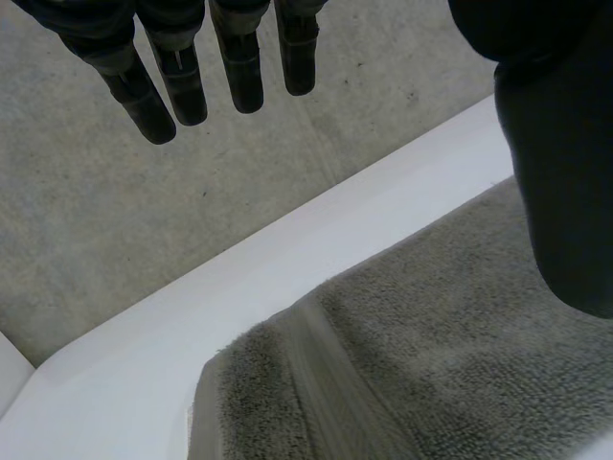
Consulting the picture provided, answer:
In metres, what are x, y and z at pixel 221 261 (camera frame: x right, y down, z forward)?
(-0.134, 0.044, 0.589)

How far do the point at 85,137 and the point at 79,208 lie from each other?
0.346 ft

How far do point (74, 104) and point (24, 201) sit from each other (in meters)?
0.16

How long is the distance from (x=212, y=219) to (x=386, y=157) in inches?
13.07

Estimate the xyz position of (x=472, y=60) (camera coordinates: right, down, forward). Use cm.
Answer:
(32.2, -33.6, 72.8)

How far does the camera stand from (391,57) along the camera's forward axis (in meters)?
0.67

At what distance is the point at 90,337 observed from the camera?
561 millimetres

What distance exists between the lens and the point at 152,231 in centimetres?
60.1

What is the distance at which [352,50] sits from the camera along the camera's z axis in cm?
64.9

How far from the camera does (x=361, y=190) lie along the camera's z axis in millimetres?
569

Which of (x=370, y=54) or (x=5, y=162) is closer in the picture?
(x=5, y=162)

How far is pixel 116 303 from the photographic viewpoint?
603 mm

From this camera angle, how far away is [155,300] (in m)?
0.57

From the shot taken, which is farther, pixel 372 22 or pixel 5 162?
pixel 372 22

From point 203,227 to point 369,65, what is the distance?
0.41 metres

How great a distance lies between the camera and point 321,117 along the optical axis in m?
0.65

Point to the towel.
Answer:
[420,355]
